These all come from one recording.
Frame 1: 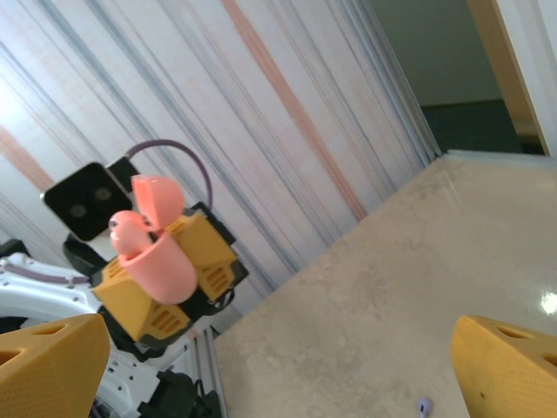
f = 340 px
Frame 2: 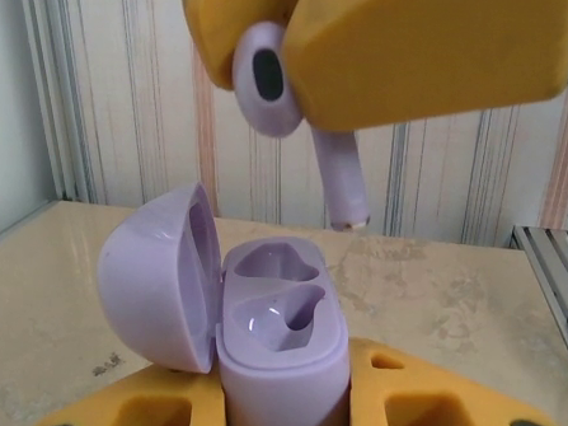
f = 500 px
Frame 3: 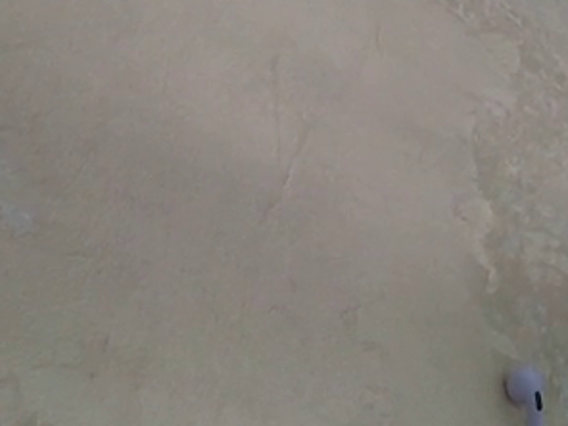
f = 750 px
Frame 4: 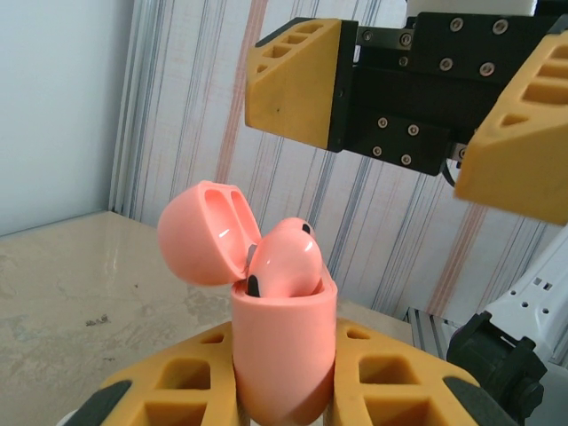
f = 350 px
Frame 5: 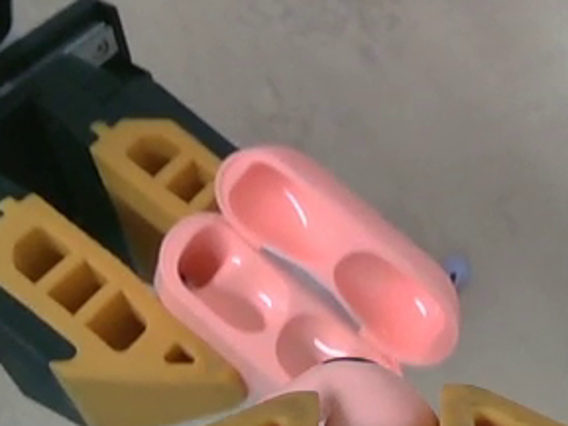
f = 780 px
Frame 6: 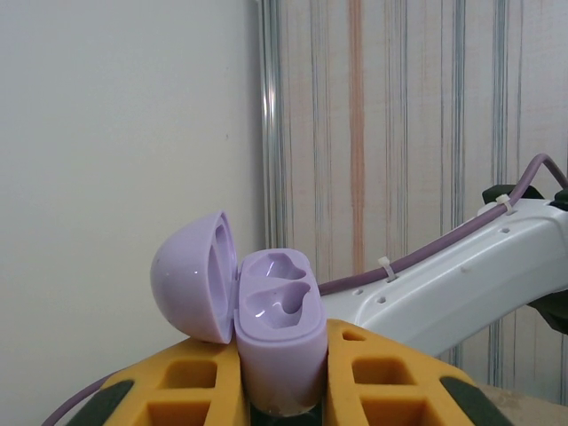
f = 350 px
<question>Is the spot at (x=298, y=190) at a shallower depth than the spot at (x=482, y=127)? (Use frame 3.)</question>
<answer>yes</answer>
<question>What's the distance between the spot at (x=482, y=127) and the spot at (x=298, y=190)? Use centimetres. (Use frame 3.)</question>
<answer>13.9 centimeters or so.</answer>
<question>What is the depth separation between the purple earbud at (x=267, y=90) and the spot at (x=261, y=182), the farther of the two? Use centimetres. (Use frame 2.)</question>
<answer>72.9 centimeters, approximately.</answer>
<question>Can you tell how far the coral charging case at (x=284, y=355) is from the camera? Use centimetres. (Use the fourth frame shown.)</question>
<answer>Maybe 6.0 centimeters.</answer>
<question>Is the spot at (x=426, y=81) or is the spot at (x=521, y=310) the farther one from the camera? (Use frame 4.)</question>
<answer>The spot at (x=521, y=310) is the more distant one.</answer>
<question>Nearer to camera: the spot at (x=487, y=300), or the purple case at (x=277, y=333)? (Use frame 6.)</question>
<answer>That would be the purple case at (x=277, y=333).</answer>
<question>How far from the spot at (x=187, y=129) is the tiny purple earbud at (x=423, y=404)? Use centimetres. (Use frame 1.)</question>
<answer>My estimate is 64.6 centimeters.</answer>
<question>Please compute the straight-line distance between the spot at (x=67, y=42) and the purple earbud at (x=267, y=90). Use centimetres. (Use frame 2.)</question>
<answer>My estimate is 81.3 centimeters.</answer>
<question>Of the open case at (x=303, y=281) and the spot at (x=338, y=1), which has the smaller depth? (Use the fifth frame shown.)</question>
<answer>Pretty sure it's the open case at (x=303, y=281).</answer>
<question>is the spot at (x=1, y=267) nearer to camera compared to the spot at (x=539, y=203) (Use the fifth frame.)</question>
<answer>yes</answer>
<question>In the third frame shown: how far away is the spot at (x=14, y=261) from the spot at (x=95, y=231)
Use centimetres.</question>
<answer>About 3.0 centimeters apart.</answer>
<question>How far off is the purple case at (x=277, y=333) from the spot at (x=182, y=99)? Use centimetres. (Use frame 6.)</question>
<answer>Approximately 82.5 centimeters.</answer>
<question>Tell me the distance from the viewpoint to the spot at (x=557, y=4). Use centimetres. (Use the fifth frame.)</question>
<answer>It's 46.5 centimeters away.</answer>
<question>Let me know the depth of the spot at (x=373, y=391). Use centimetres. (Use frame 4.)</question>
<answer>It's roughly 5.8 centimeters from the lens.</answer>
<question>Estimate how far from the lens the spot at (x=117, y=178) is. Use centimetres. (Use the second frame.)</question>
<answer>Maybe 84.5 centimeters.</answer>
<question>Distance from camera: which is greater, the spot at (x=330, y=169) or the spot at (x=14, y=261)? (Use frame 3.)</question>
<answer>The spot at (x=330, y=169) is further away.</answer>
